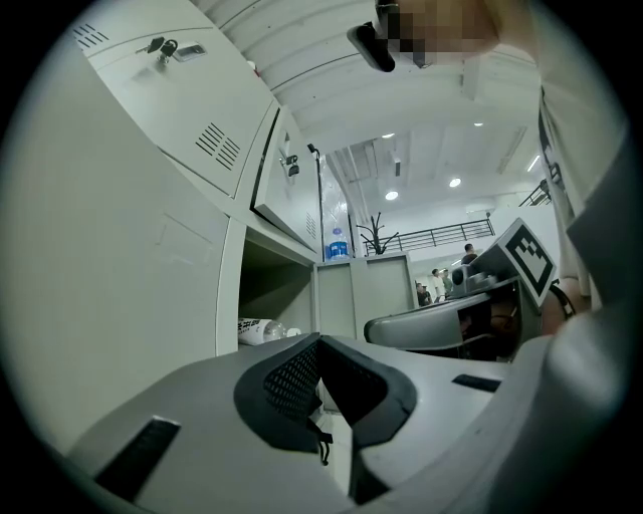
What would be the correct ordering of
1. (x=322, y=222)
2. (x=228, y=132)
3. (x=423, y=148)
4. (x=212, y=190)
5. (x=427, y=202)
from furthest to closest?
(x=427, y=202)
(x=423, y=148)
(x=322, y=222)
(x=228, y=132)
(x=212, y=190)

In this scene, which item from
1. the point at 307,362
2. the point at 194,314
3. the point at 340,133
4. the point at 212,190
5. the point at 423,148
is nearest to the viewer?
the point at 307,362

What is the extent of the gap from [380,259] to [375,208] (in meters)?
5.946

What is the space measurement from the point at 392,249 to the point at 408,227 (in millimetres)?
1092

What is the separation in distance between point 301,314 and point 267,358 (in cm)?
40.8

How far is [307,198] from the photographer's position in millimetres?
428

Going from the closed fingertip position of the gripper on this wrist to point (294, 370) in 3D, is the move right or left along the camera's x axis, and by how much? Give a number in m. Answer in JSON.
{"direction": "left", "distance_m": 0.023}

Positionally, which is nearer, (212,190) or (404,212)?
(212,190)

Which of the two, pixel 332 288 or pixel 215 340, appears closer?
pixel 215 340

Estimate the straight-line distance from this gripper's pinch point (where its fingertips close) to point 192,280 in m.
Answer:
0.136

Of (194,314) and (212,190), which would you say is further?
(212,190)

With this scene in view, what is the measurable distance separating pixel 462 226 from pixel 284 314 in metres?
7.295

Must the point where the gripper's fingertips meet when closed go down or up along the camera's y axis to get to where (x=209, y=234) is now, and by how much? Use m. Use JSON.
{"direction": "up", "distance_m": 0.079}

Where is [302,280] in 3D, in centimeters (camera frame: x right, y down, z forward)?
(-6.1, 7.5, 47.8)

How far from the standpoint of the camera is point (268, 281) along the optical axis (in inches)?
21.08

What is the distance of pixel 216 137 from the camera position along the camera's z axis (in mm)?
162

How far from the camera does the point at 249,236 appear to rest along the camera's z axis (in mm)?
232

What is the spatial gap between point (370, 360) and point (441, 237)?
6.868m

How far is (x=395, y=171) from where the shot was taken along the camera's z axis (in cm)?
396.7

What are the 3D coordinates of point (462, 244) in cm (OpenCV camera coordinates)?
(548.8, -50.1, 466.3)

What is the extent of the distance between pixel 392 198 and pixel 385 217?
934 mm

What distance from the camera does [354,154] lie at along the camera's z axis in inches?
143.30

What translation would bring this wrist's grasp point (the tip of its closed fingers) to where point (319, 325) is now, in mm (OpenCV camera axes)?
(-13, 127, 268)

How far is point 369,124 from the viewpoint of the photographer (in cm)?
104.0

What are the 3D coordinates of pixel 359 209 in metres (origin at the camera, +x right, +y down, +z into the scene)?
(1.444, -1.869, 5.653)

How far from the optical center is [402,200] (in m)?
5.194

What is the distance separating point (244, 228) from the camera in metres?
0.207
